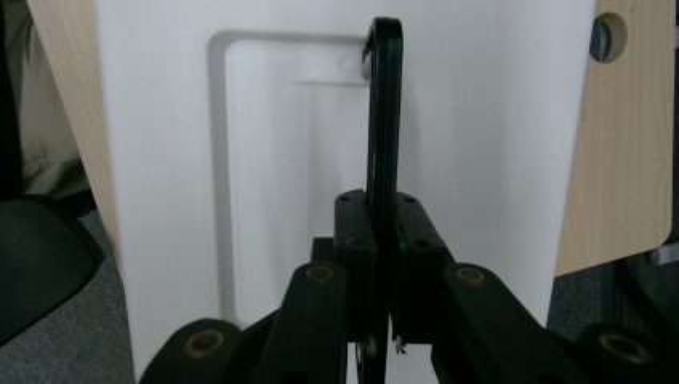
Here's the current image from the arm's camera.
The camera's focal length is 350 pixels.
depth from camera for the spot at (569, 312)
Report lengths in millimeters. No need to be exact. 1285mm
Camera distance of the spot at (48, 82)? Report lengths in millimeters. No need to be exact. 342mm
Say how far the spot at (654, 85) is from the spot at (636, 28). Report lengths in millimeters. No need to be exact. 67mm
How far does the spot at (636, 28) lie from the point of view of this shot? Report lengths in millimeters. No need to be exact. 364mm
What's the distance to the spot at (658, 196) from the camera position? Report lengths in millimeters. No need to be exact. 403mm
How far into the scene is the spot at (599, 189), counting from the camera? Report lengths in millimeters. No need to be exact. 387mm
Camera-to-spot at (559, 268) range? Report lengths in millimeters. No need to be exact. 396mm
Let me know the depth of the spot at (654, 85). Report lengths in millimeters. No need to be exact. 380mm
